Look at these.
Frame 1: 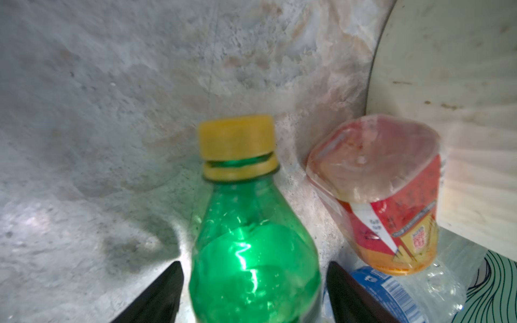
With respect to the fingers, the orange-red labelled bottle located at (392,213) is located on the right.
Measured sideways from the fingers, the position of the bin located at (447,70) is 10.5 centimetres right.
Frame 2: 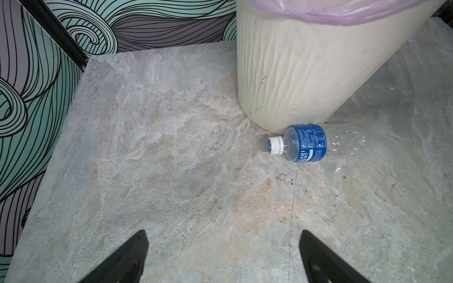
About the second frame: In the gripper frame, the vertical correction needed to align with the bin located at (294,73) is 7.3 centimetres up.
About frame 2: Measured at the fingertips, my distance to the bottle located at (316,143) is 23.6 centimetres.
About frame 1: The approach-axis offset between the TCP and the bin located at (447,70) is 4.7 centimetres.
